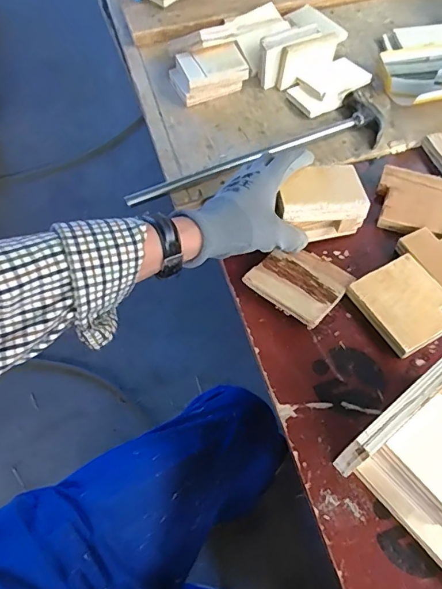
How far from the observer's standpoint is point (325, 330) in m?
0.48

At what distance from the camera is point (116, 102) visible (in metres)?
1.56

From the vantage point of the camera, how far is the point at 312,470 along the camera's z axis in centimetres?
40.7

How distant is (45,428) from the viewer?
3.552ft

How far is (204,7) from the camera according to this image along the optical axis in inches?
29.83

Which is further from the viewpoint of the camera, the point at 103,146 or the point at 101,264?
the point at 103,146

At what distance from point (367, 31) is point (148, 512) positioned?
2.582 ft

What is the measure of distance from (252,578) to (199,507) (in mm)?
426

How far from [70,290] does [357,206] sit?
11.94 inches

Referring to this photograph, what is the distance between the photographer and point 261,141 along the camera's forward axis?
0.62 metres

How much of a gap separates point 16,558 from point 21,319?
0.902ft

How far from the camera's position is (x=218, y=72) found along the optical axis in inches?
25.36

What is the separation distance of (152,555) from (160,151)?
50.5 centimetres

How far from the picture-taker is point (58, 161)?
1448mm

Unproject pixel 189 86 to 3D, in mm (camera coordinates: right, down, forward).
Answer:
(-44, -293, 644)

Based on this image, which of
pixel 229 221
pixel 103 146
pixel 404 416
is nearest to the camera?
pixel 404 416

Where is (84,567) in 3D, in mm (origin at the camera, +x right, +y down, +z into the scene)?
(-138, 275, 461)

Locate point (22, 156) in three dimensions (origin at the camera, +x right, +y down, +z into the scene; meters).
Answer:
(-0.628, -0.438, 1.449)

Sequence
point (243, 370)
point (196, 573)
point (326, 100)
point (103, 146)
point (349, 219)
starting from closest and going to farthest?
point (349, 219)
point (326, 100)
point (196, 573)
point (243, 370)
point (103, 146)

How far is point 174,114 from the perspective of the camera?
2.206ft

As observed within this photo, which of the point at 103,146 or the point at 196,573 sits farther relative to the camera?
the point at 103,146

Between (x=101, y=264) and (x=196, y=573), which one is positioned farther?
(x=196, y=573)

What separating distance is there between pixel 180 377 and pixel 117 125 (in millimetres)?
871
